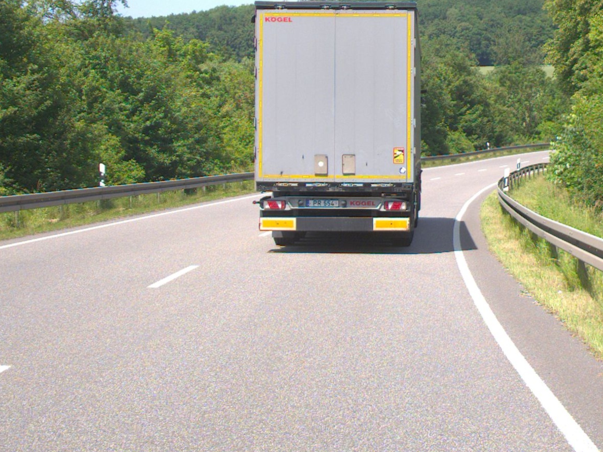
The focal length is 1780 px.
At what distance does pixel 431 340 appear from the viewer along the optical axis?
15144 mm

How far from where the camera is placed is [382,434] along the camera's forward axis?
1004cm

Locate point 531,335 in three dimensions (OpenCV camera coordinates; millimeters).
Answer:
(2004, 947, 15477)

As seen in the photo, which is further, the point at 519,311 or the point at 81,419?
the point at 519,311

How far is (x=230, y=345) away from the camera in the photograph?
14.6 meters

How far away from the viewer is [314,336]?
15.3 meters

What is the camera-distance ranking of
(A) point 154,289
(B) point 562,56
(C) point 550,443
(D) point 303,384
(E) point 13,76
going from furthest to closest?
1. (B) point 562,56
2. (E) point 13,76
3. (A) point 154,289
4. (D) point 303,384
5. (C) point 550,443

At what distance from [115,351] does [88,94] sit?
3537 cm

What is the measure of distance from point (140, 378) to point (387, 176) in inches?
589

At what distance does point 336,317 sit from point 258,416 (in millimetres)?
6551

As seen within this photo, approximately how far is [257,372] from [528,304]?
6645mm

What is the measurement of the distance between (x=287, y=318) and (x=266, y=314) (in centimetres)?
56

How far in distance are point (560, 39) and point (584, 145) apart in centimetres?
2214

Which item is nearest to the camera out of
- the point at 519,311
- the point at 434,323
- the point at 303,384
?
the point at 303,384

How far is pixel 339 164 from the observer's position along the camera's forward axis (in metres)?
27.1

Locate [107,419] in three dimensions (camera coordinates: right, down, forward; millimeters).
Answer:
(-1138, 1126, 10521)

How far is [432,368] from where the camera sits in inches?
515

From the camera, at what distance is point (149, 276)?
22.5 meters

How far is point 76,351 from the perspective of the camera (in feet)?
46.4

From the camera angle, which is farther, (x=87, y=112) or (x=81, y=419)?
(x=87, y=112)

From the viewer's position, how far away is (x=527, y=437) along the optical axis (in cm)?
986

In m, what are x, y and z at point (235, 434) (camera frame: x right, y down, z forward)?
(-0.37, 1.15, 9.99)

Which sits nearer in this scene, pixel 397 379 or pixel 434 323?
pixel 397 379
